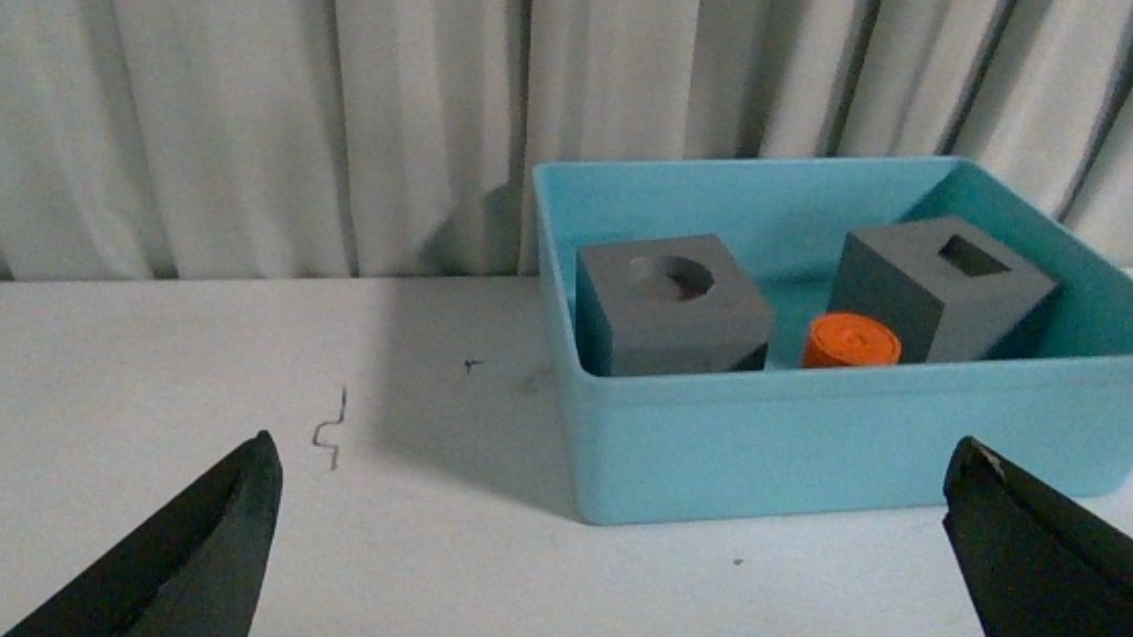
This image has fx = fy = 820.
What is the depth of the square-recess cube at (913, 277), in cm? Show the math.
True span ≈ 12.9 cm
Opposite edges: (847, 236), (1027, 349)
Apparent span = √((1027 - 847)² + (349 - 236)²) = 213 px
Depth = focal length × true span / apparent span = 820 × 12.9 / 213 = 49.7 cm
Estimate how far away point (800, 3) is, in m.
0.53
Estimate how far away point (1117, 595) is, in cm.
7.4
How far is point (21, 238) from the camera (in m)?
0.58
